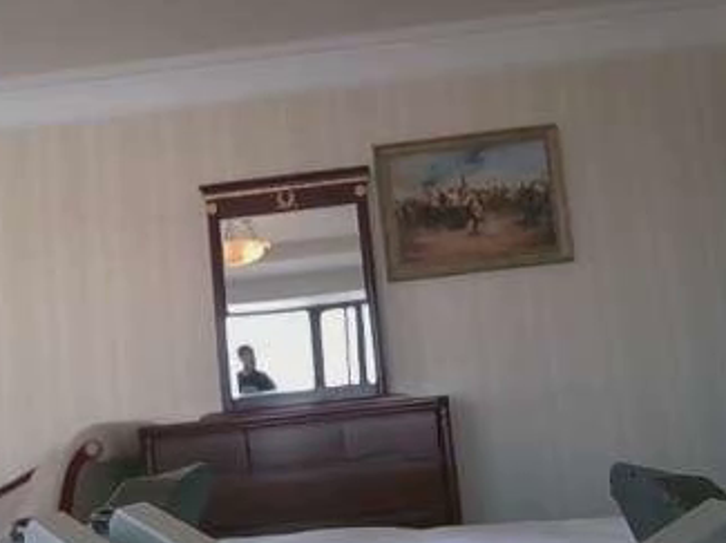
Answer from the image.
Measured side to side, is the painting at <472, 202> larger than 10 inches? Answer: Yes
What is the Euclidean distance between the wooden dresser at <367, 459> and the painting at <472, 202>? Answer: Close to 125 centimeters.
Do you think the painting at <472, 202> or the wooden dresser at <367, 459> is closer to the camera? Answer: The wooden dresser, it seems.
